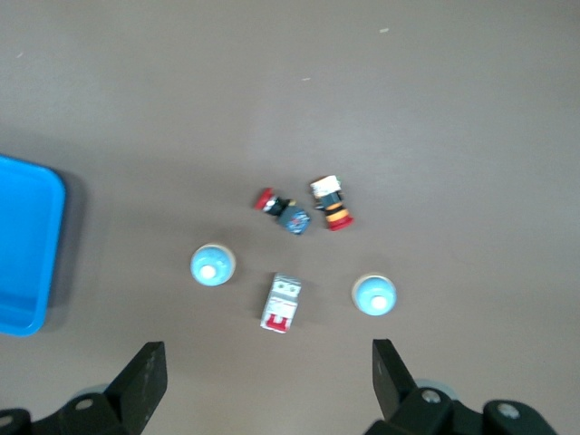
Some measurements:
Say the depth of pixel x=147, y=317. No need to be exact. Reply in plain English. Pixel x=147, y=317 appears at a camera distance of 56 cm.
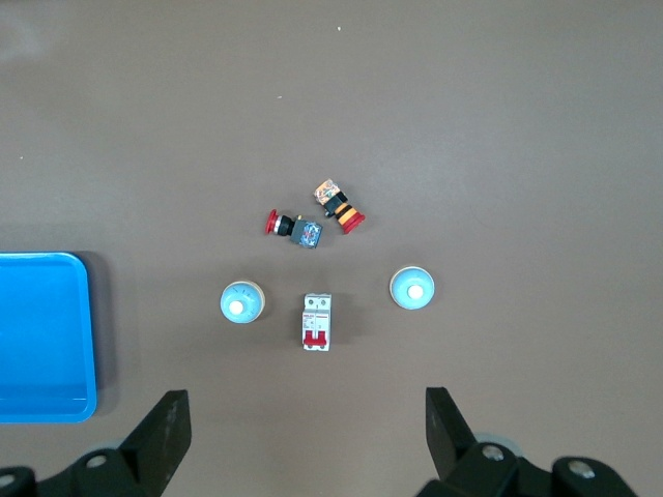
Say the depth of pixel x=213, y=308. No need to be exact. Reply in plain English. Pixel x=213, y=308 appears at a camera distance of 61 cm.
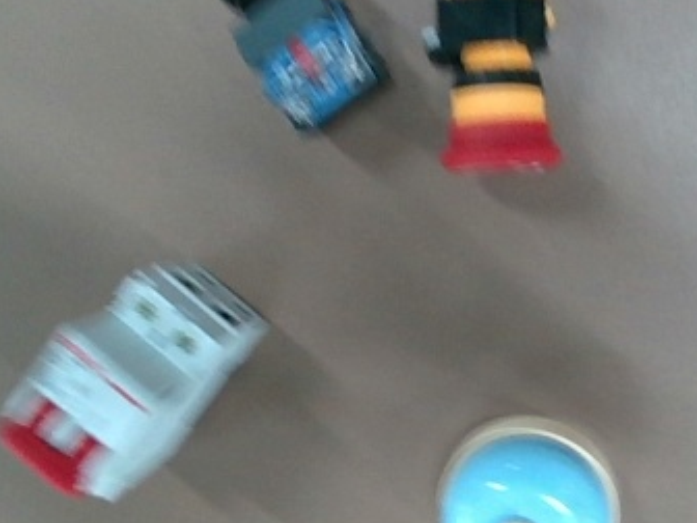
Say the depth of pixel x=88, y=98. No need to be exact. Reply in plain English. Pixel x=88, y=98 appears at a camera distance of 31 cm.
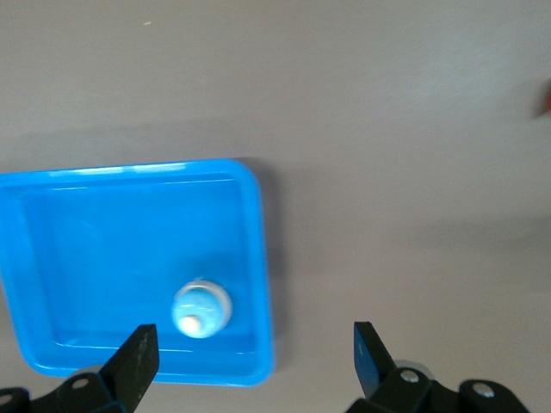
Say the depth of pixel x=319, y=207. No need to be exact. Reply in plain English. Pixel x=319, y=207 appears at a camera distance of 35 cm.
